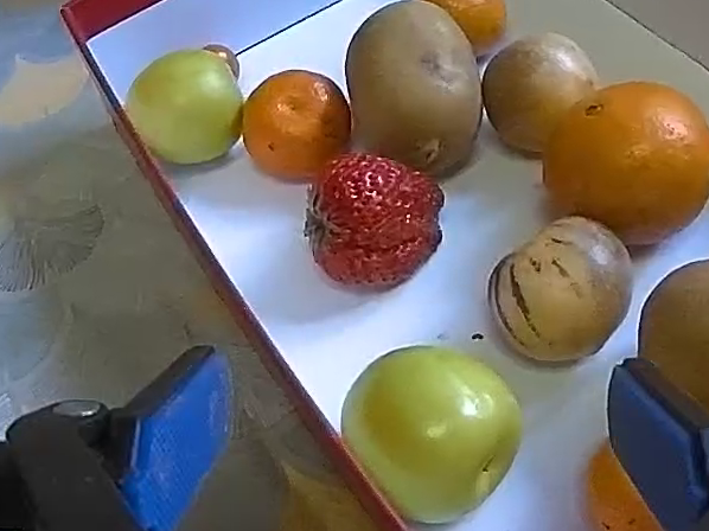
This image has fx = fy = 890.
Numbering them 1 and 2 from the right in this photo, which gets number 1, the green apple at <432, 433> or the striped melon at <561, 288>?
the striped melon
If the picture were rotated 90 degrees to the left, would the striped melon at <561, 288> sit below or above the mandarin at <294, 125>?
above
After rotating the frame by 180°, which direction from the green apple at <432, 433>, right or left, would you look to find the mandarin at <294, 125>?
right
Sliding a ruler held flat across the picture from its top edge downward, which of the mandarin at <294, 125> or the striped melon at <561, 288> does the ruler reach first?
the mandarin
